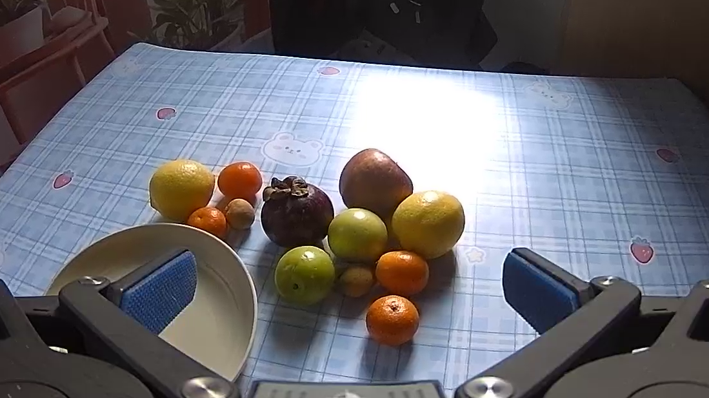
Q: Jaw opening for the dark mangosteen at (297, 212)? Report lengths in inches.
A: 2.4 in
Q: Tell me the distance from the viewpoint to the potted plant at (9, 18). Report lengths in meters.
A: 0.775 m
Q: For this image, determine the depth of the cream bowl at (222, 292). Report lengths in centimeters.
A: 36.3 cm
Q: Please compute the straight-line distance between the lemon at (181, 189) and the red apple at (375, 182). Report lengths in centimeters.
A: 17.3 cm
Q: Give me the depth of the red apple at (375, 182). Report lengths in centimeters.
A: 39.3 cm
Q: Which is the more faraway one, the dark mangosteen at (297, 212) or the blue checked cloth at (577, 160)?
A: the blue checked cloth
